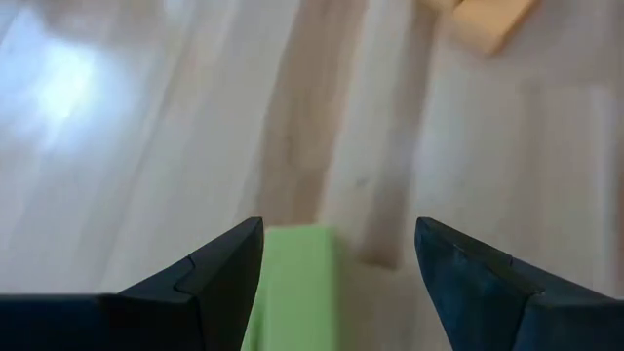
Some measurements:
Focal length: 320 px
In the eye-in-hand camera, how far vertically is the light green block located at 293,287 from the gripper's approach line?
46 mm down.
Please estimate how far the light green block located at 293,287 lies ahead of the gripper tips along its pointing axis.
Close to 29 mm.
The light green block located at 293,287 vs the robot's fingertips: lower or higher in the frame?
In the frame, the light green block located at 293,287 appears lower than the robot's fingertips.
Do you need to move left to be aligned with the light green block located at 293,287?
Yes.
